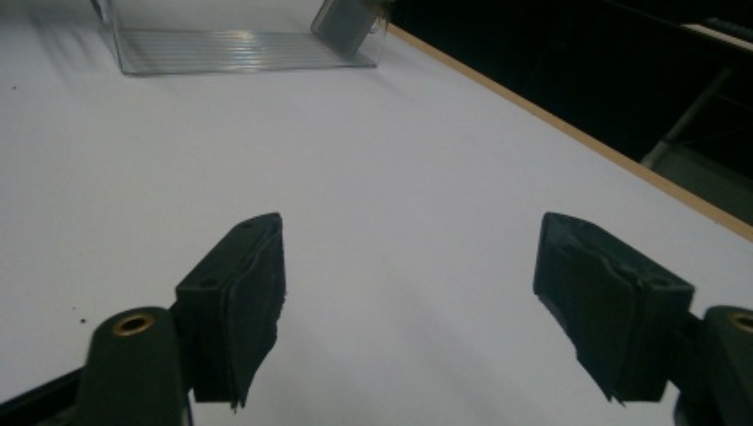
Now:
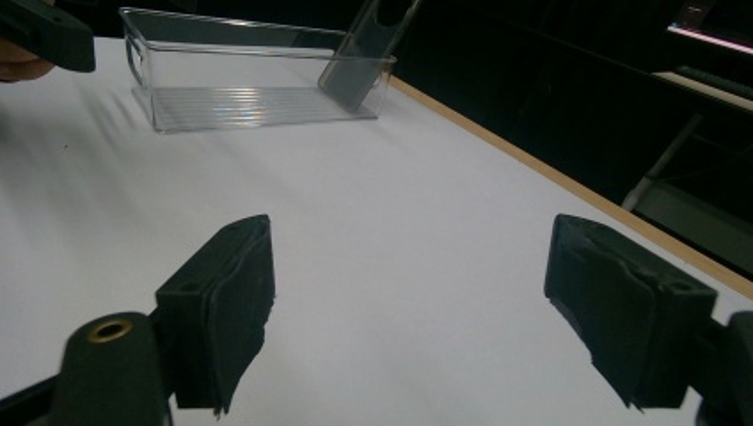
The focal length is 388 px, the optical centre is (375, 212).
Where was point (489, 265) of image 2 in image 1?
[500, 224]
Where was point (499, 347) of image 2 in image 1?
[512, 314]
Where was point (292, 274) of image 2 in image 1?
hidden
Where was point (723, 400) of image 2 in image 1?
on the gripper
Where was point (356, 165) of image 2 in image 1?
[352, 116]
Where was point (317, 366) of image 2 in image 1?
[299, 336]
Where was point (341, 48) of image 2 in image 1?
out of view
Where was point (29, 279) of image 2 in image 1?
out of view
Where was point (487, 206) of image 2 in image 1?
[498, 161]
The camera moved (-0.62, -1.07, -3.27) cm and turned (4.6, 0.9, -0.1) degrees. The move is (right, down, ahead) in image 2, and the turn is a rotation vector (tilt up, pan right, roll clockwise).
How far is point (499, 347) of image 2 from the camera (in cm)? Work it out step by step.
In image 1: (512, 314)
Lens distortion: small
Without the rotation = (512, 314) rotated by (-4.6, -0.9, 0.1) degrees = (508, 348)
Shift in x = 508 - 499 = 9 px, too small to triangulate
Depth by eye ~ 23.1 cm
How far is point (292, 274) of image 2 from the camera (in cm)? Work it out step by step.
In image 1: hidden, so can't triangulate
Depth by eye ~ 23.9 cm
